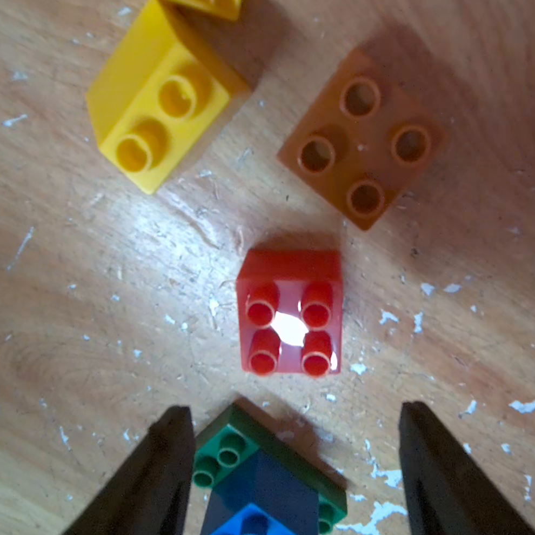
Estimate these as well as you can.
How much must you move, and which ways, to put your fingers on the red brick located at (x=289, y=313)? left: 3 mm, up: 15 mm, forward: 23 mm
